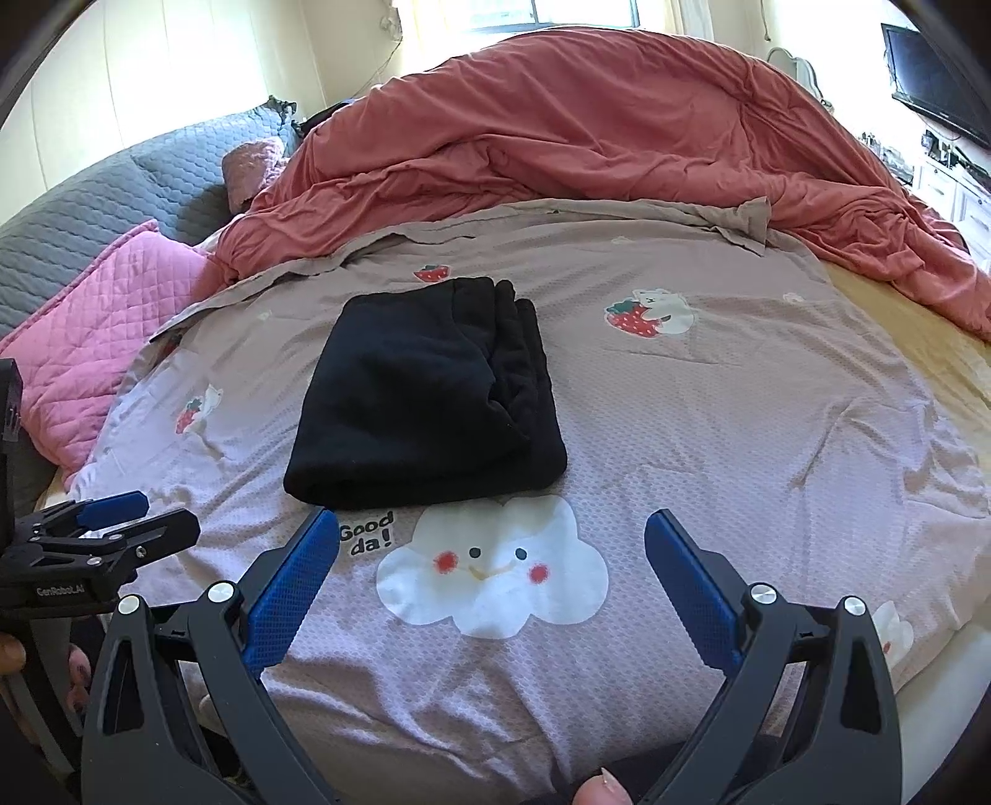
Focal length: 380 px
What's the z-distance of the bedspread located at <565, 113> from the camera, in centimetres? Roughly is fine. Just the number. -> 54
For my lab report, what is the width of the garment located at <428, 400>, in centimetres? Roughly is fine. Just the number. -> 20
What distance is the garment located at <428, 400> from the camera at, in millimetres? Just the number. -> 257
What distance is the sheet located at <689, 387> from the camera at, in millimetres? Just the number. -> 290
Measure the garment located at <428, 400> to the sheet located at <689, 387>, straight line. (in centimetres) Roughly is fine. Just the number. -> 21
